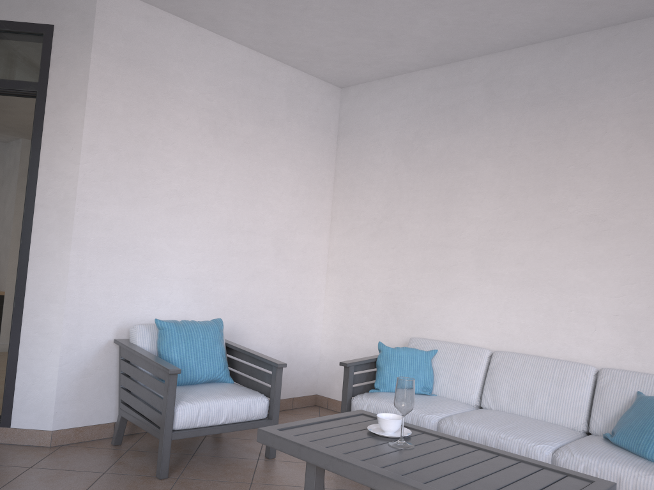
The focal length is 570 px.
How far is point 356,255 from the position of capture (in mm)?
4915

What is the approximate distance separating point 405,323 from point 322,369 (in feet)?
3.28

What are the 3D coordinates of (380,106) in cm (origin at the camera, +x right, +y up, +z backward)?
(46, 119, -489)

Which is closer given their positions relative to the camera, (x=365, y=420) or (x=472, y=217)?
(x=365, y=420)

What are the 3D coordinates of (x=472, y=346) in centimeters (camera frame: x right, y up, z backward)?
(100, -70, -389)

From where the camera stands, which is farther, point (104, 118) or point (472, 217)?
point (472, 217)

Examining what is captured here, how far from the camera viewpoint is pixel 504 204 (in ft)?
13.2

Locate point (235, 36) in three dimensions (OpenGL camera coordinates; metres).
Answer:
(-0.68, 1.57, -4.25)

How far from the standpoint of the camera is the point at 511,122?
4.03m

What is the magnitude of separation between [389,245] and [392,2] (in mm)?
1909

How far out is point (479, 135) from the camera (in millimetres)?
4197

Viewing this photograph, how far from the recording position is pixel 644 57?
3474 millimetres

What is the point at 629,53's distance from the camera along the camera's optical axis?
11.6 feet

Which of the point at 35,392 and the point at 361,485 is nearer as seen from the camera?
the point at 361,485

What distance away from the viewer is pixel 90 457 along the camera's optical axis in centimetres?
330

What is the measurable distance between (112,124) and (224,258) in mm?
1255

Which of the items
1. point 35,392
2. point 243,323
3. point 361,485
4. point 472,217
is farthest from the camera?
point 243,323

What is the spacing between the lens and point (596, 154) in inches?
142

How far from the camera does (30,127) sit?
21.5 feet

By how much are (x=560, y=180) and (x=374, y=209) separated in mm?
1569

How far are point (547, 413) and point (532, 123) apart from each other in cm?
193

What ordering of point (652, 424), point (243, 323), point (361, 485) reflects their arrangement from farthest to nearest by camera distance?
point (243, 323) → point (361, 485) → point (652, 424)

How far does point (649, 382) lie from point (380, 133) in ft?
9.11
